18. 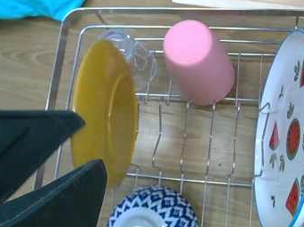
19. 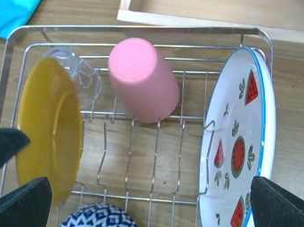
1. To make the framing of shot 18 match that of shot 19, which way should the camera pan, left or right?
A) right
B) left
A
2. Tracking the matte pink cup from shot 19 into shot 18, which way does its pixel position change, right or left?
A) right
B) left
A
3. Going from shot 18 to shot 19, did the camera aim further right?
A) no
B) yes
B
